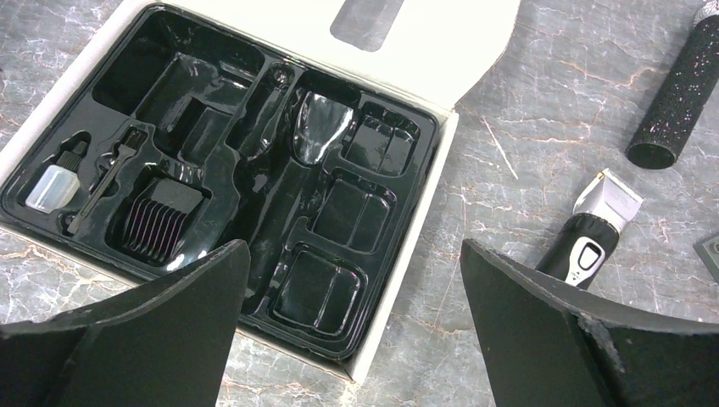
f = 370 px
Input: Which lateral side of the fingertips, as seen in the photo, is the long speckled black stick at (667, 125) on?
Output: right
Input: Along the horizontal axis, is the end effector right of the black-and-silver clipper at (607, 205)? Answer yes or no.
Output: no
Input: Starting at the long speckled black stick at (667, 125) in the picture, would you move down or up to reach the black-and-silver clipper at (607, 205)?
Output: down
